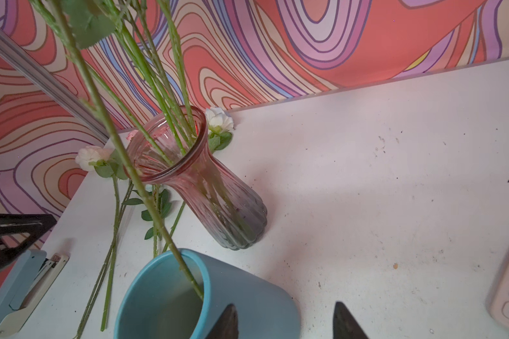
Lateral shift needed to align the end effector with the blue cup in cm?

9.6 centimetres to the left.

Teleop check — nudging the hand 2.2 centimetres forward, would it still be short of the blue cup?

Yes.

